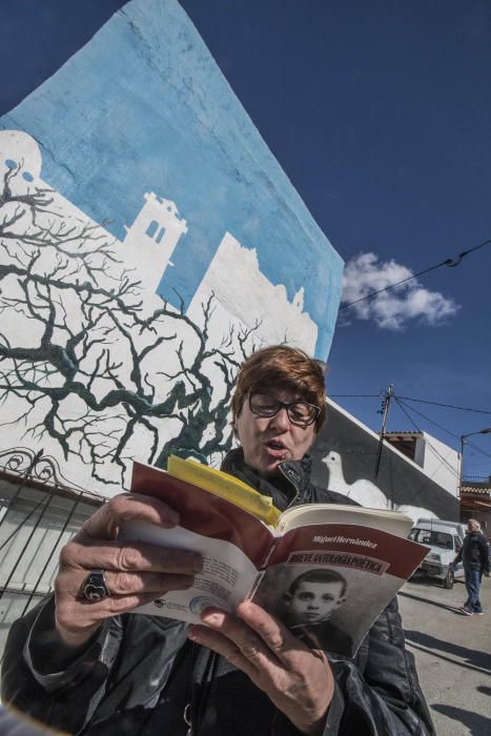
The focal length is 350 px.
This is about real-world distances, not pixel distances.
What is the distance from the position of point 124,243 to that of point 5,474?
263 centimetres

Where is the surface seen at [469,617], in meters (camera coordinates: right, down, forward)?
(4.11, 4.58, 6.38)

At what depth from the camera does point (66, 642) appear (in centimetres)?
86

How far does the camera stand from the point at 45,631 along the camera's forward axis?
0.88m

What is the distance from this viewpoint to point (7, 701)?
923mm

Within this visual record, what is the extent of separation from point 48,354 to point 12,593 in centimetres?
203

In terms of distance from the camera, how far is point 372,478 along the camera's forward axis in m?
11.3

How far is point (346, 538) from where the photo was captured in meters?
0.74

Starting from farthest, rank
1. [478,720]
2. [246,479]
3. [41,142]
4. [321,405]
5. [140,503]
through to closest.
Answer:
[41,142], [478,720], [321,405], [246,479], [140,503]

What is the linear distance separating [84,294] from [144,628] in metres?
3.29

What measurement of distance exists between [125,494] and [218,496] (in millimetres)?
218

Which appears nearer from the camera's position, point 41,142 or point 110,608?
point 110,608

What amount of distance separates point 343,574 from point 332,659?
0.35 meters

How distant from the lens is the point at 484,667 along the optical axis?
159 inches

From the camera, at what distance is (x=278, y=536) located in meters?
0.69

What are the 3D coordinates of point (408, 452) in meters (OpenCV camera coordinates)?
(7.95, 4.13, 16.97)

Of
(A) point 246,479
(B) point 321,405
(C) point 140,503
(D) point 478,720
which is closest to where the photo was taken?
(C) point 140,503

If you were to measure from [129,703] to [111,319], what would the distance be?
3400mm

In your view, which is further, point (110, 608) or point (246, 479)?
point (246, 479)

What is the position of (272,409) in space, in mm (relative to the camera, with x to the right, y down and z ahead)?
(131, 199, 1670)

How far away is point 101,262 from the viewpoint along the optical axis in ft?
12.4

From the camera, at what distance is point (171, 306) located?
14.5 feet

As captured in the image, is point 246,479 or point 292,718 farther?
point 246,479
